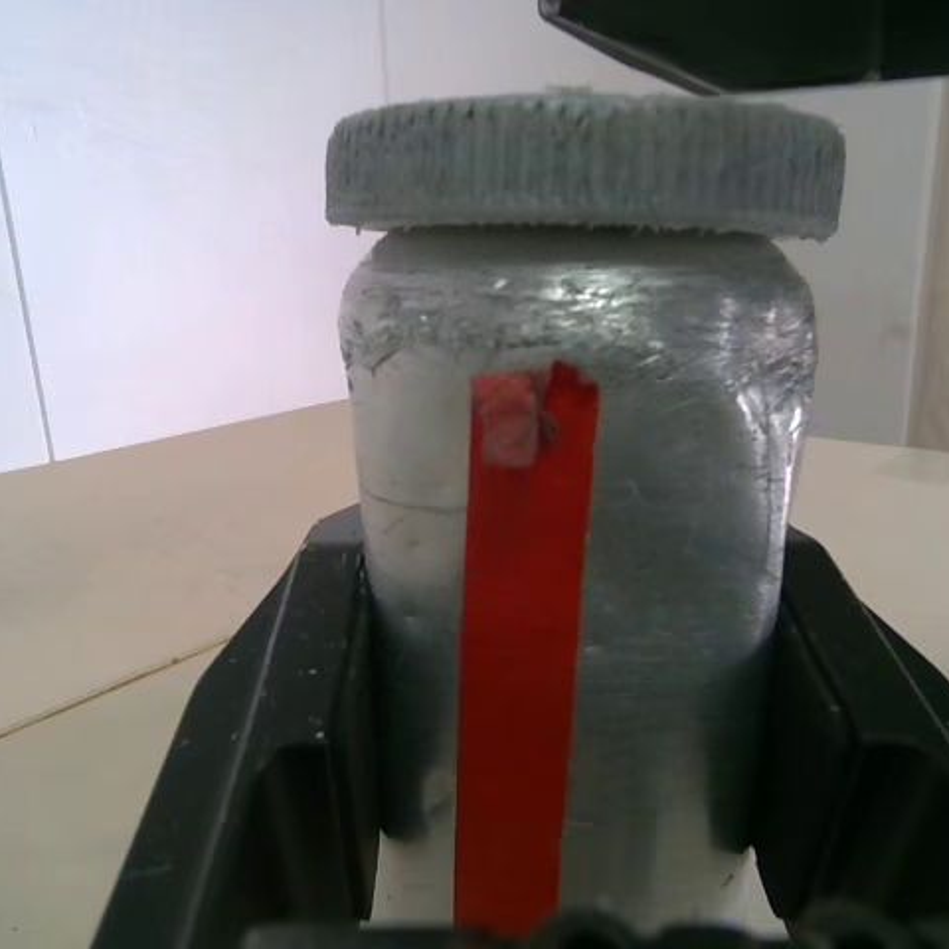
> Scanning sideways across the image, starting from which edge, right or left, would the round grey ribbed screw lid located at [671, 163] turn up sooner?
Right
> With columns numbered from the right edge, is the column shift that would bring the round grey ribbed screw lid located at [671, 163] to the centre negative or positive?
Positive
